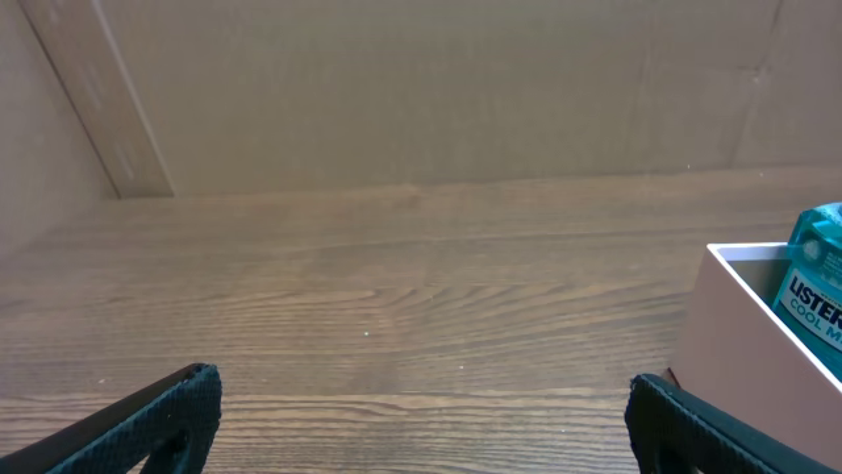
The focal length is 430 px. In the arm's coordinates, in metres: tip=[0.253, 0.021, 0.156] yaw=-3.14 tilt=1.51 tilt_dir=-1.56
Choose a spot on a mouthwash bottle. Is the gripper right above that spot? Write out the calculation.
Mouthwash bottle: at (808, 300)
Where the gripper would land: below the picture
Offset right in the picture ≈ 0.199 m
Offset up in the picture ≈ 0.112 m
Picture right, in the arm's axes = (cos(yaw), sin(yaw)) = (cos(-3.14), sin(-3.14)) = (-1.000, -0.002)
Picture up, in the arm's axes = (-sin(yaw), cos(yaw)) = (0.002, -1.000)
Move = offset right · picture right + offset up · picture up = 0.199 · (-1.000, -0.002) + 0.112 · (0.002, -1.000) = (-0.199, -0.112) m
New position = tip + move = (0.253, 0.021) + (-0.199, -0.112) = (0.054, -0.091) m
Length of the move = √((-0.199)² + (-0.112)²) = 0.228 m
Lined up (within 0.02 m)? 0.228 ≥ 0.02, so no
